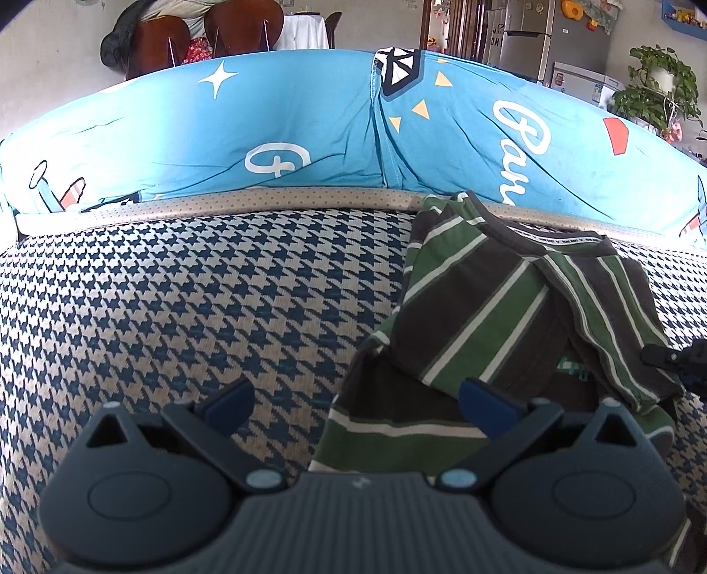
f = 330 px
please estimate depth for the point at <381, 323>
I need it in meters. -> The point at <381, 323> is at a depth of 0.234m.
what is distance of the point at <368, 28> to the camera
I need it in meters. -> The point at <368, 28> is at a depth of 2.744m.
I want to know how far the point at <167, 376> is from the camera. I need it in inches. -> The depth of the point at <167, 376> is 7.7in.
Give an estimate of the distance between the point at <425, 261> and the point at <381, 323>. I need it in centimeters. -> The vector from the point at <425, 261> to the point at <381, 323> has a length of 6.6cm.
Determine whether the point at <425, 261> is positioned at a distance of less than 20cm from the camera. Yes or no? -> no
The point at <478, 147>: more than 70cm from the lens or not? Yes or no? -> no
